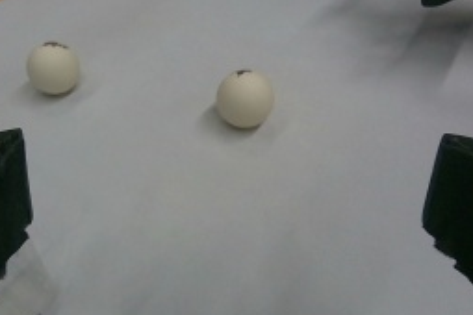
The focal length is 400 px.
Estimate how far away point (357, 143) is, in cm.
27.6
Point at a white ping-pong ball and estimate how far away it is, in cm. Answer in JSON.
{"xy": [245, 93], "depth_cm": 26.4}
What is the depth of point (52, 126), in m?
0.293
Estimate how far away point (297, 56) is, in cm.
35.1
